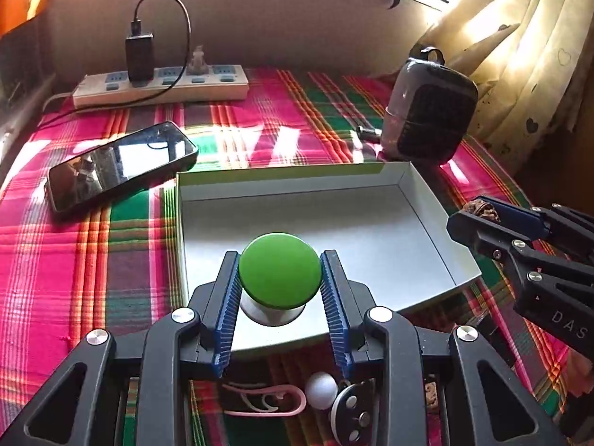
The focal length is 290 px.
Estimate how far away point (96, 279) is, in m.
0.19
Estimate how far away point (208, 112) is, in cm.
36.8
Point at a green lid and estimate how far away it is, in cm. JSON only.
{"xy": [278, 268], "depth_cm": 10.9}
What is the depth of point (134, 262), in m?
0.20
